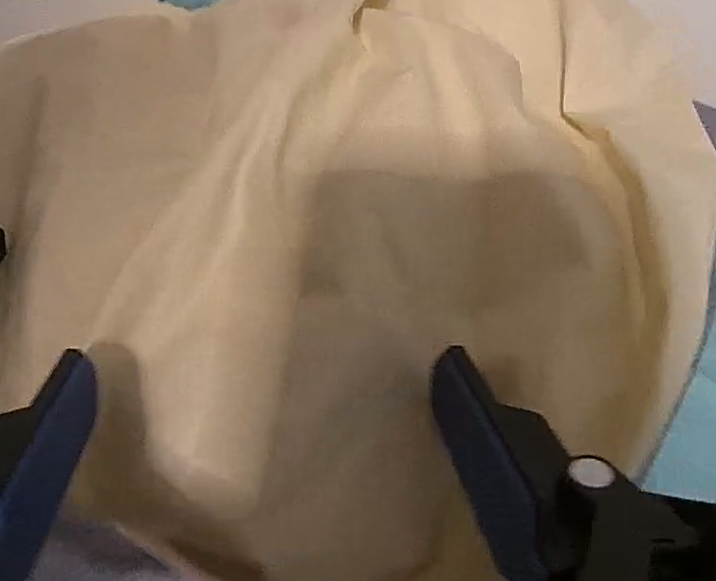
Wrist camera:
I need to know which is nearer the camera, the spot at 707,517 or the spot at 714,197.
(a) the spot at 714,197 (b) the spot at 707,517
(b)
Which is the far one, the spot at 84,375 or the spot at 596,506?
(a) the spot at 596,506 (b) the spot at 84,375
(b)
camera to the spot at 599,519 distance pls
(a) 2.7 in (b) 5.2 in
(a)
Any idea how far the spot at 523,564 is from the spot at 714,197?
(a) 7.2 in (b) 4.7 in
(b)
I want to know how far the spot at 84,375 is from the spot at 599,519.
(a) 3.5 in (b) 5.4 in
(a)
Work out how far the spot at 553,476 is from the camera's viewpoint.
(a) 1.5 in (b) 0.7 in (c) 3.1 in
(c)
